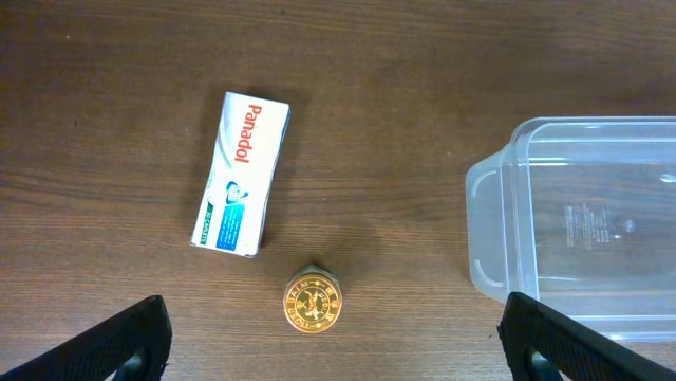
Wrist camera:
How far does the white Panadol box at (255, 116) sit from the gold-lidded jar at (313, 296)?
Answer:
Close to 142 mm.
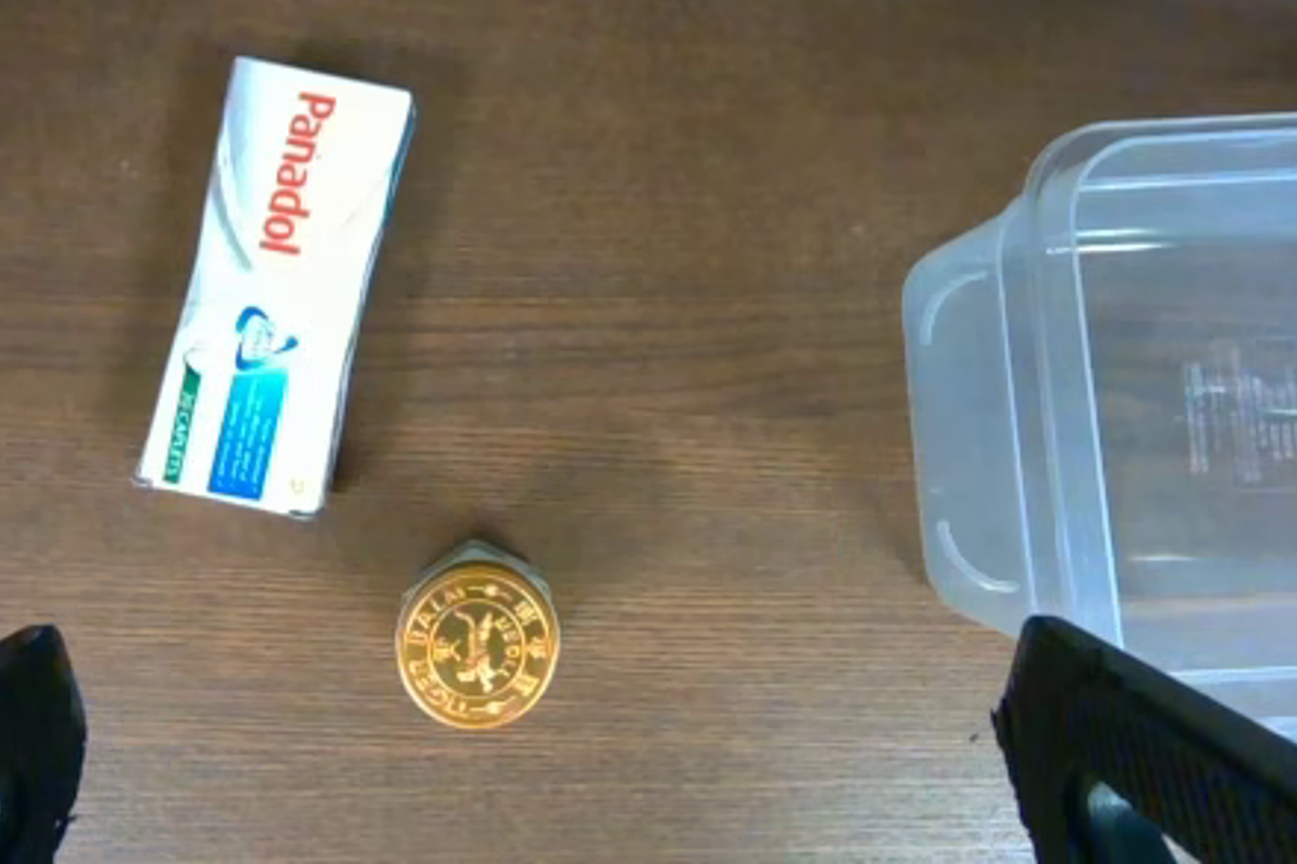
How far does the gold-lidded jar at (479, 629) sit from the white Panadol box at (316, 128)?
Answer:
Close to 142 mm.
